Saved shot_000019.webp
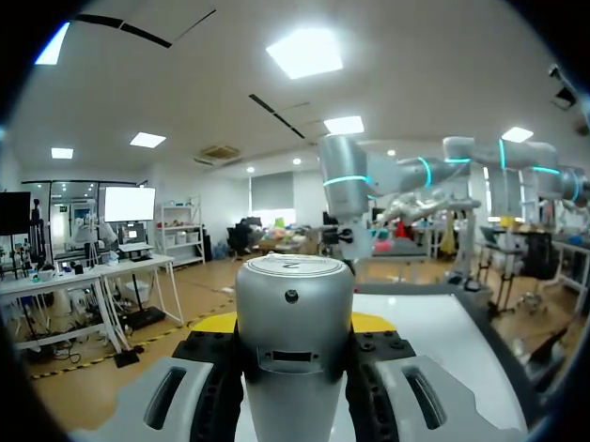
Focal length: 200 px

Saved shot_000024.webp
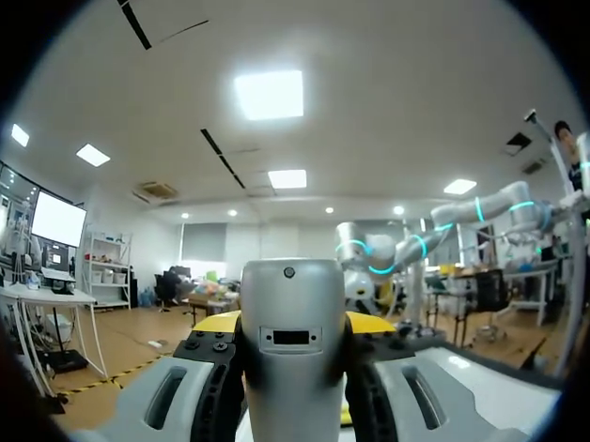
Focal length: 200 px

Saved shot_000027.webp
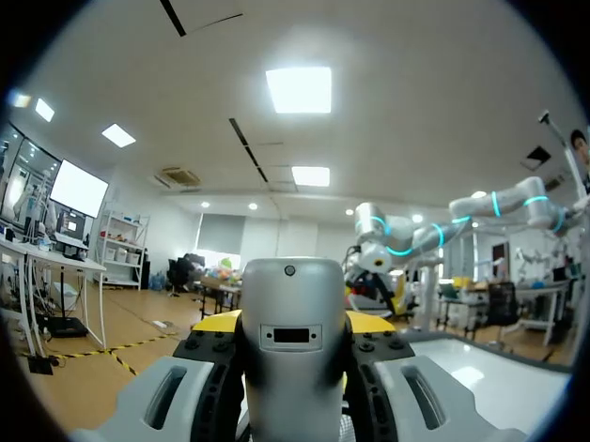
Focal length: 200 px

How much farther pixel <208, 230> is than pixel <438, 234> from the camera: 4.89 m.
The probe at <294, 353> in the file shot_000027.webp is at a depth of 0.07 m.
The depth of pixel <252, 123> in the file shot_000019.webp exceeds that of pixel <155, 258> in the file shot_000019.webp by 1.29 m.
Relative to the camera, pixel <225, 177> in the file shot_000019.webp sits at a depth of 5.78 m.
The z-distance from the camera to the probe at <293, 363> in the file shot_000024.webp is 0.07 m.
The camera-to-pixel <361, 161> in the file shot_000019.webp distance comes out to 0.42 m.
